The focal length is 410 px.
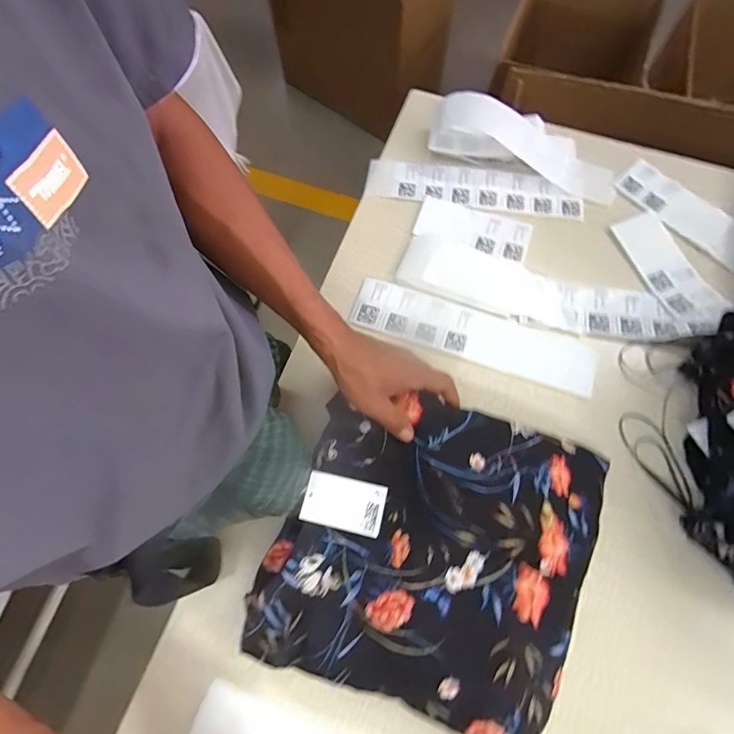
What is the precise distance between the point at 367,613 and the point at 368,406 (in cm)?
18.4

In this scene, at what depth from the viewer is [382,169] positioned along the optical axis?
58.5cm

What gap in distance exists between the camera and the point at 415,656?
35.8 cm

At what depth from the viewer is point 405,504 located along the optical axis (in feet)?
1.313

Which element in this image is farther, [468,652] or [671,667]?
[671,667]

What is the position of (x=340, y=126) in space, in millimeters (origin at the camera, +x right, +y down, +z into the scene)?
(-104, -924, 1595)

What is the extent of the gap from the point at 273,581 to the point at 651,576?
39.0cm

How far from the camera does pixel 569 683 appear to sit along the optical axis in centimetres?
40.2

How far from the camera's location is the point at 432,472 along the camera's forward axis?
40.1 centimetres

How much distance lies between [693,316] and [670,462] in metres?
0.185

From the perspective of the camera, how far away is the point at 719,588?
0.431m

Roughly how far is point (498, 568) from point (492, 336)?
260mm

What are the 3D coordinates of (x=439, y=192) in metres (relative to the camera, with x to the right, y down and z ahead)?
(0.100, -0.243, 0.577)

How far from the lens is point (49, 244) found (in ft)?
0.541

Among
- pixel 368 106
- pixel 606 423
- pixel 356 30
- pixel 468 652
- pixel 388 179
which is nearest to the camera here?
pixel 468 652

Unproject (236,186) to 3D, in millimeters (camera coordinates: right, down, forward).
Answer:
(-109, -151, 348)

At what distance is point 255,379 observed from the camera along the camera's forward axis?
13.02 inches

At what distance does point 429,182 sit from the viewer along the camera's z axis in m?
0.584

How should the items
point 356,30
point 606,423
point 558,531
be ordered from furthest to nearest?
point 356,30
point 606,423
point 558,531

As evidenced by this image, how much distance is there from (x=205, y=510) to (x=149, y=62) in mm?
333

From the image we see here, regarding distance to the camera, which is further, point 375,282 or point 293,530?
point 375,282

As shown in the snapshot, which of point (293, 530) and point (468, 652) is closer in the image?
point (468, 652)

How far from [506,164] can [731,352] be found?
35.3 cm
